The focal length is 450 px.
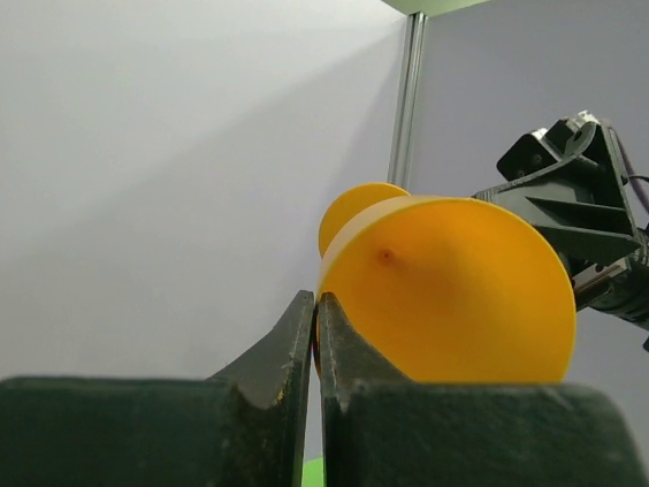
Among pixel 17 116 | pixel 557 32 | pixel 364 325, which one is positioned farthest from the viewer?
pixel 557 32

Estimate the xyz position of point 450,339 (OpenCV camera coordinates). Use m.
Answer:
(0.046, 0.035, 0.165)

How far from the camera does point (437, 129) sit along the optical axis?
0.880 m

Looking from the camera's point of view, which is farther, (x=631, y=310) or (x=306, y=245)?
(x=306, y=245)

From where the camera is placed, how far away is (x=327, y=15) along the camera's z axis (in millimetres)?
768

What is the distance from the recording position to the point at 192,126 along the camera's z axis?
0.607 metres

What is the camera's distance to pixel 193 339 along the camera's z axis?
63.7 cm

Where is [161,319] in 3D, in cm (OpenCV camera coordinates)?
(-21.9, 10.2, 59.7)

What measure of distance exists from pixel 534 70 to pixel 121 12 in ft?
2.097

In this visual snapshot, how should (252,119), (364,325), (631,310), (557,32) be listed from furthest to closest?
(557,32), (252,119), (631,310), (364,325)

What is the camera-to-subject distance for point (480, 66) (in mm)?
825

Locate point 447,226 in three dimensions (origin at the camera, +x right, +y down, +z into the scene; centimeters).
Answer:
(4.1, -0.6, 15.1)

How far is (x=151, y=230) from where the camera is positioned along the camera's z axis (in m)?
0.575

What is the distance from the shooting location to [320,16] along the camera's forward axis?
75.7 centimetres

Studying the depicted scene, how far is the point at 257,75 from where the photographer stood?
67.4 cm

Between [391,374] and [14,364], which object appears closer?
[391,374]

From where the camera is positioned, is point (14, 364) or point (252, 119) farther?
point (252, 119)

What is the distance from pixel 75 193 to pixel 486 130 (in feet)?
2.198

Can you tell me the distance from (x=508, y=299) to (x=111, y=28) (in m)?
0.552

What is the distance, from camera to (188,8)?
1.920 ft

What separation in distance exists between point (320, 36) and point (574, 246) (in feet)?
2.170

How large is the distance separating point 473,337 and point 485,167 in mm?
712
